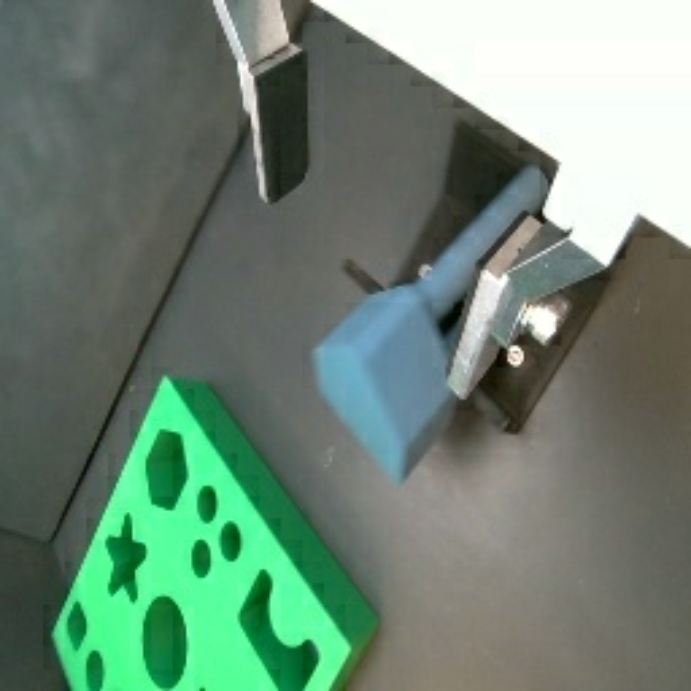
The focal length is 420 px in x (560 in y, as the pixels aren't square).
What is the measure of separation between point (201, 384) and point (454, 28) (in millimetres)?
367

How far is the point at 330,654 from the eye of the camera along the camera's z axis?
0.883 feet

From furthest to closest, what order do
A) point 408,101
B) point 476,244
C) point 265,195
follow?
point 408,101
point 476,244
point 265,195

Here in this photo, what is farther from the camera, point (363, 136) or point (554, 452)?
point (363, 136)

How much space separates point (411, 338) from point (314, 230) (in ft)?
0.653

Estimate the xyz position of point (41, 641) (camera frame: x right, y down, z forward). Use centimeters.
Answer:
(-30.6, 22.7, 43.3)

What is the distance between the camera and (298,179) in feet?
0.554

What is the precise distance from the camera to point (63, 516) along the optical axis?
1.634 feet

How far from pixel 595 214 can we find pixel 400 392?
11.4cm

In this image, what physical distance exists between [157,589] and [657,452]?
0.364 m

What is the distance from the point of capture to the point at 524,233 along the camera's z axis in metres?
0.111

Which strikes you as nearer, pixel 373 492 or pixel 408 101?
pixel 373 492

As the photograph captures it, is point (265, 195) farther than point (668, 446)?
No

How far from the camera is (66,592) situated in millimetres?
475

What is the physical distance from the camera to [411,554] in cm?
30.2

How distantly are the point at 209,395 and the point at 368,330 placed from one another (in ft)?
0.809

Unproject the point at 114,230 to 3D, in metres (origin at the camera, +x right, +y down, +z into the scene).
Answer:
(-0.223, -0.088, 0.421)

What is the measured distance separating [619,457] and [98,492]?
49.6 centimetres

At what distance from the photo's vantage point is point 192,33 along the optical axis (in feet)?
1.269

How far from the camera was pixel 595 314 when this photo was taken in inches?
10.41

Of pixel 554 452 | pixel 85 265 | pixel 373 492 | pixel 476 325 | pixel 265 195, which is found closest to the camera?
pixel 476 325

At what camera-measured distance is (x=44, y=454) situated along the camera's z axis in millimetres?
467

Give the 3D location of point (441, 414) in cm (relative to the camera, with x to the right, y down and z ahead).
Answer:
(5.1, 2.4, 20.8)
